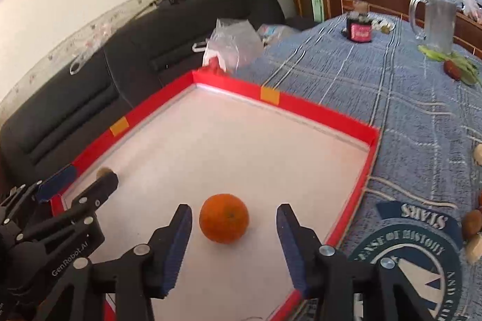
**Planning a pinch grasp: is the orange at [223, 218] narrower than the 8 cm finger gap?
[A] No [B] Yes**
B

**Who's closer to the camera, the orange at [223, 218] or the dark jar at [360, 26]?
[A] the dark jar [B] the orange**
B

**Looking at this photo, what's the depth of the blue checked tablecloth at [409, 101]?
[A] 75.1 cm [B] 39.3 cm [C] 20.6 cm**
C

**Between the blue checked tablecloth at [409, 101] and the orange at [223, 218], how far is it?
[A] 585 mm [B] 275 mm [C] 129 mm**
B

